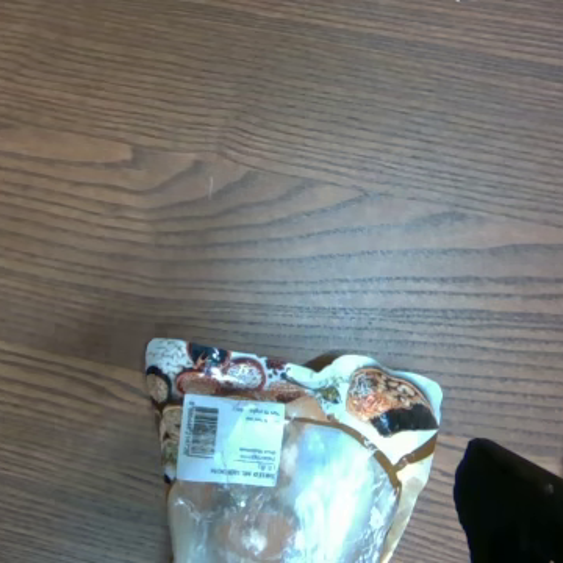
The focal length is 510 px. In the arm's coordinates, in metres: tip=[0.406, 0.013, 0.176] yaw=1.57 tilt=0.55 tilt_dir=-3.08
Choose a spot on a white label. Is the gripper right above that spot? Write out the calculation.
White label: pixel (230, 429)
Going straight down, the gripper lands at: (219, 381)
Error right in the image ≈ 0.006 m
Error up in the image ≈ -0.022 m
Image right, in the arm's axes = (cos(yaw), sin(yaw)) = (cos(1.57), sin(1.57)) = (0.001, 1.000)
Image up, in the arm's axes = (-sin(yaw), cos(yaw)) = (-1.000, 0.001)
Move = error right · image right + error up · image up = 0.006 · (0.001, 1.000) + (-0.022) · (-1.000, 0.001) = (0.022, 0.006) m
Goal = tip + move = (0.406, 0.013) + (0.022, 0.006) = (0.428, 0.019) m
Distance to move = √(0.022² + 0.006²) = 0.023 m
Lined up (within 0.02 m)? 0.023 ≥ 0.02, so no
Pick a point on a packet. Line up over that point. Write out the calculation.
Packet: pixel (296, 444)
Going straight down, the gripper lands at: (219, 381)
Error right in the image ≈ 0.038 m
Error up in the image ≈ -0.030 m
Image right, in the arm's axes = (cos(yaw), sin(yaw)) = (cos(1.57), sin(1.57)) = (0.001, 1.000)
Image up, in the arm's axes = (-sin(yaw), cos(yaw)) = (-1.000, 0.001)
Move = error right · image right + error up · image up = 0.038 · (0.001, 1.000) + (-0.030) · (-1.000, 0.001) = (0.030, 0.038) m
Goal = tip + move = (0.406, 0.013) + (0.030, 0.038) = (0.436, 0.051) m
Distance to move = √(0.030² + 0.038²) = 0.048 m
Lined up before moving (within 0.02 m)? 0.048 ≥ 0.02, so no
